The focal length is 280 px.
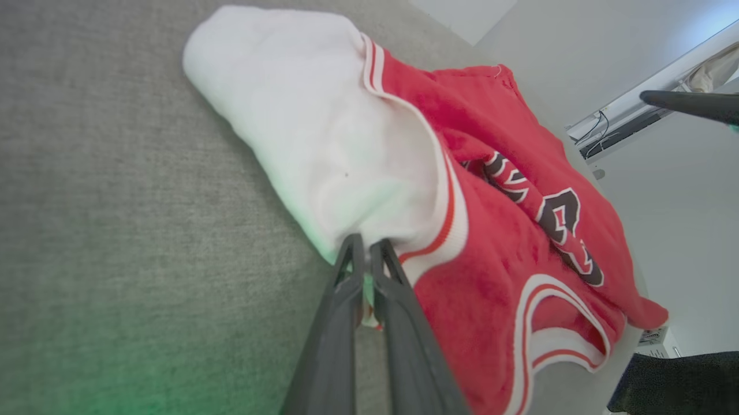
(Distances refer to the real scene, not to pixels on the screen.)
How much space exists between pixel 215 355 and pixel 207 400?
0.012m

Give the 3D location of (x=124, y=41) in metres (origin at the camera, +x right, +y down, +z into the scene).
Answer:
(-0.104, -0.068, 0.117)

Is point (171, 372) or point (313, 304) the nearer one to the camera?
point (171, 372)

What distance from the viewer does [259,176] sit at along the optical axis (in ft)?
0.398

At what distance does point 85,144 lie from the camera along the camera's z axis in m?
0.092

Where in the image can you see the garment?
(491,276)

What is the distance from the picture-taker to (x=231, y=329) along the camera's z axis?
94 millimetres

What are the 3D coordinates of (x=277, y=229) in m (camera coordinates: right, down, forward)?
(-0.037, 0.012, 0.116)

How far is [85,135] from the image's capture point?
0.306 feet

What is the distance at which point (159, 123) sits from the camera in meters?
0.109

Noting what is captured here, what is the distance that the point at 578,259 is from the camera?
219 millimetres

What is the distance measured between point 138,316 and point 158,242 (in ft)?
0.075

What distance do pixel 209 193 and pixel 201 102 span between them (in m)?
0.045

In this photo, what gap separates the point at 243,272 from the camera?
0.102m

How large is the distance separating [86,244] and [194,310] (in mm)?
37

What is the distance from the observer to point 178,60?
5.00 inches
